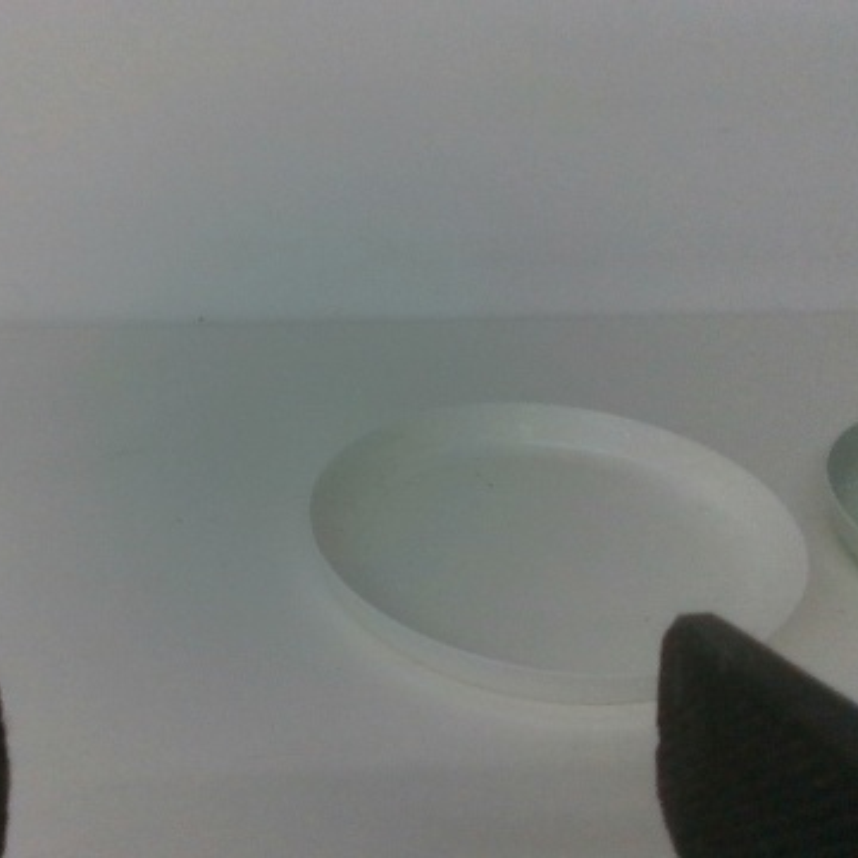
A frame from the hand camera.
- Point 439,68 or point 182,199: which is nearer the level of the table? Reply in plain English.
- The one that's lower is point 182,199.
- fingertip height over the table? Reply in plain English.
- The tool tip's height over the table is 158 mm.
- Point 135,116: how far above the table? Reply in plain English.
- Relative to the table, the height of point 135,116 is 119 mm.
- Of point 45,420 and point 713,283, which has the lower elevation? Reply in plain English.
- Of point 45,420 and point 713,283, point 45,420 is lower.
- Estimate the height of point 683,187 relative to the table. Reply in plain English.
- Point 683,187 is 78 mm above the table.
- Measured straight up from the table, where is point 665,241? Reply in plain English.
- Point 665,241 is 47 mm above the table.
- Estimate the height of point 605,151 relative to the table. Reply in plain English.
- Measured up from the table, point 605,151 is at 98 mm.
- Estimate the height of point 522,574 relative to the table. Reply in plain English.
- Measured up from the table, point 522,574 is at 0 mm.
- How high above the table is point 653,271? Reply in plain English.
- Relative to the table, the height of point 653,271 is 29 mm.
